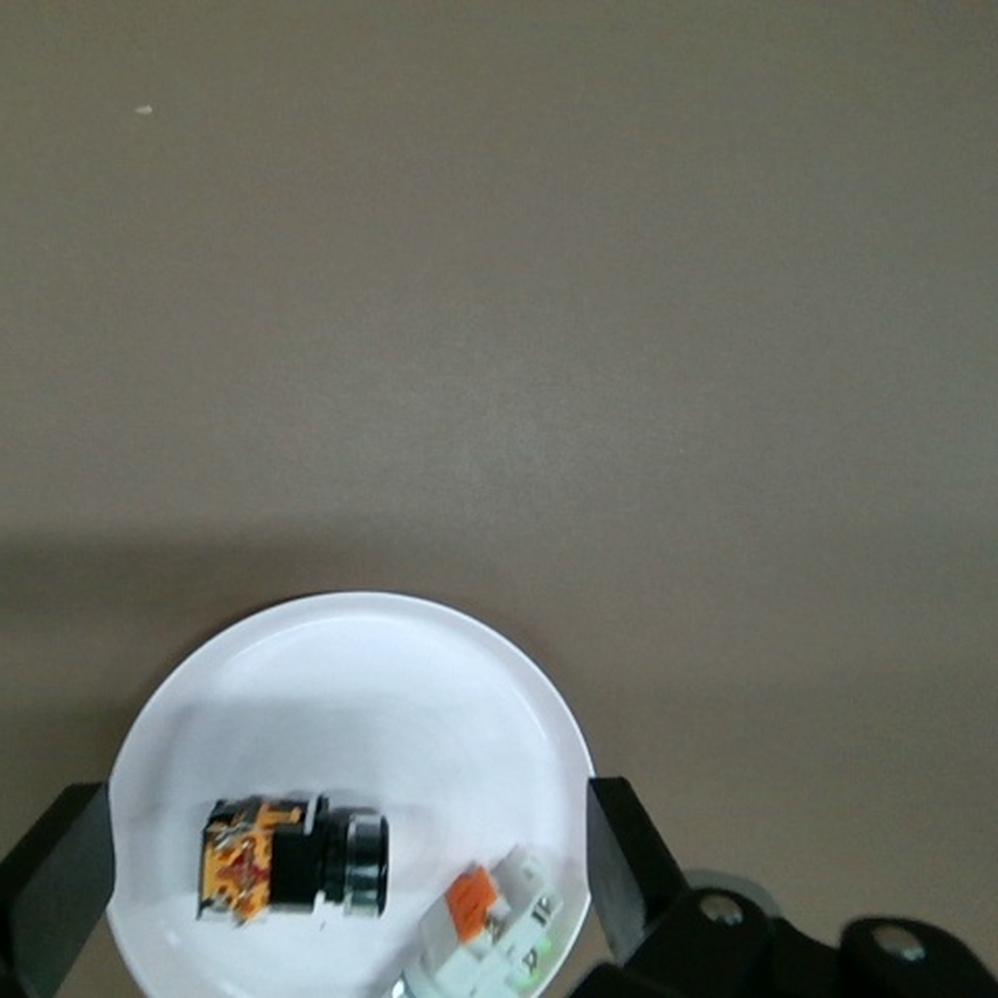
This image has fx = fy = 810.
Along the tool axis, the switch at pixel [497, 924] sits beyond the tool tip by 115 mm.
With the gripper as reference, the switch at pixel [497, 924] sits to the right.
To face the switch at pixel [497, 924] head-on, the arm should shift in its camera frame down.
